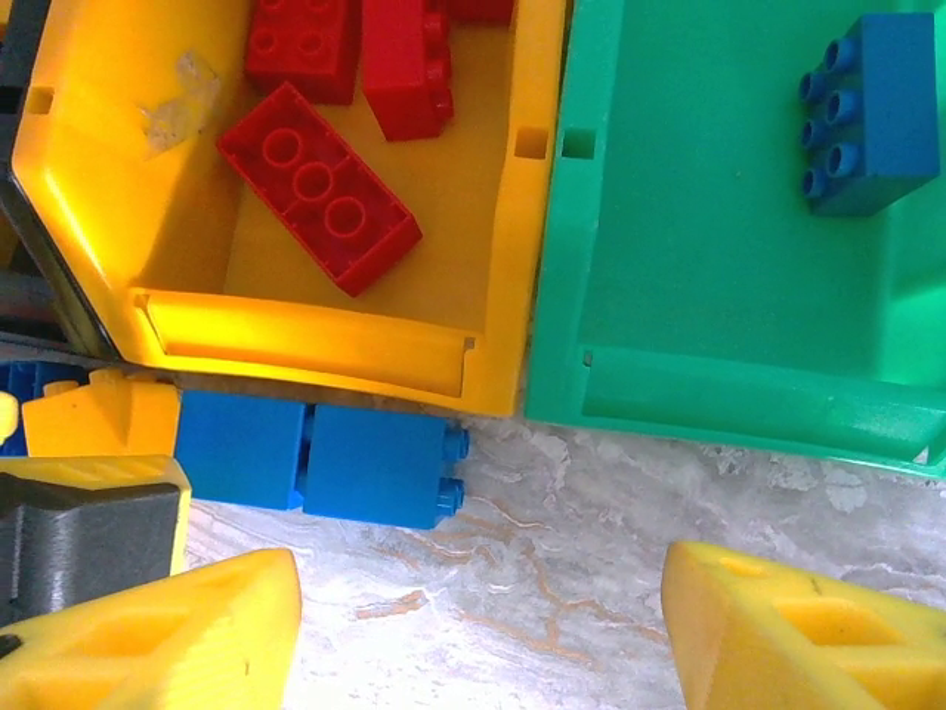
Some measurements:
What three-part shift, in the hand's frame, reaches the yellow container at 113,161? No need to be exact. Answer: Left by 9 cm; up by 5 cm; forward by 8 cm
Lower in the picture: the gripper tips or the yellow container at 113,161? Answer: The gripper tips
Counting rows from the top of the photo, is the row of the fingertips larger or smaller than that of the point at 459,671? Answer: Smaller
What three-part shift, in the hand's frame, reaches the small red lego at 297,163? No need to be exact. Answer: Left by 6 cm; up by 5 cm; forward by 12 cm
